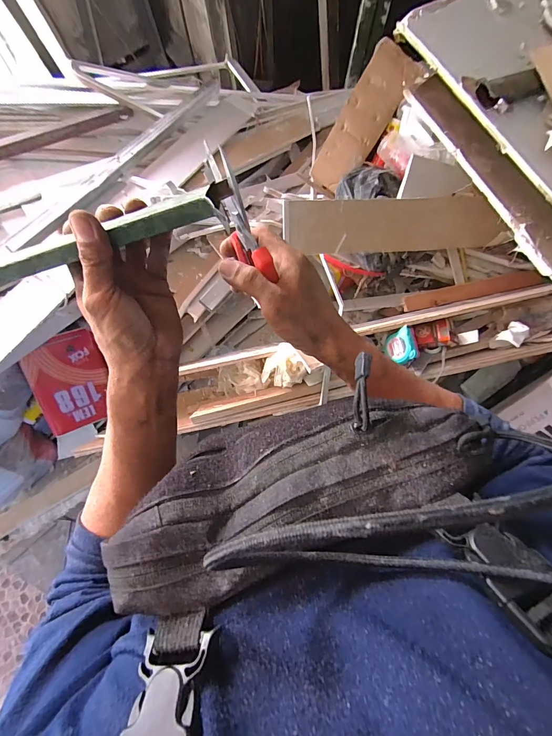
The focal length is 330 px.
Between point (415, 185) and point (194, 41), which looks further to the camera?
point (194, 41)

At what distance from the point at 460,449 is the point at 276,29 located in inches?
77.00

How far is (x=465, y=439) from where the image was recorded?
7.99 inches

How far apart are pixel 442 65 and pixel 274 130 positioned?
1.960ft

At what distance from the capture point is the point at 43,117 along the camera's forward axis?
857 mm

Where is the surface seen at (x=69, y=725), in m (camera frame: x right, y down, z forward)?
(-0.102, 0.177, 0.165)

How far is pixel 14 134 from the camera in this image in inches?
32.49

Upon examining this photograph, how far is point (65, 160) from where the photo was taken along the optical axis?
0.898 metres

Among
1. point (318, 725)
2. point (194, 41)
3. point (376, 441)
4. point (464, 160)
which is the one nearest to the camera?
point (318, 725)

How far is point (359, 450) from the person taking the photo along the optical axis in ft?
0.693

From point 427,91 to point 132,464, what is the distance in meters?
0.825

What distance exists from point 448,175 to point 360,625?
78.9 centimetres

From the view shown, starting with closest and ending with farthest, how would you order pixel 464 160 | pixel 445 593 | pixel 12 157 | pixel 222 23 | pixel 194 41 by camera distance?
pixel 445 593, pixel 464 160, pixel 12 157, pixel 222 23, pixel 194 41

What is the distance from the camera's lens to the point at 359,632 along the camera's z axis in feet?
0.528

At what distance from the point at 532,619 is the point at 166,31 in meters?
2.640

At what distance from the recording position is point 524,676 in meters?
0.135

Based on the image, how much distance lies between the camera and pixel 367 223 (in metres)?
0.709

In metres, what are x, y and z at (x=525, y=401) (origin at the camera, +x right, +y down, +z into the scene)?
(0.591, 0.079, 0.791)

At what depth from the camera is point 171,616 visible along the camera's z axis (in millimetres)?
172

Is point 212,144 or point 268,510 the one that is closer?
point 268,510

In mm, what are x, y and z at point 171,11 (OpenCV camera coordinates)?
(-542, -1851, 1735)

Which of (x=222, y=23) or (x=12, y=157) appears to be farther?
(x=222, y=23)

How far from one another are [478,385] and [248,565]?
932 millimetres
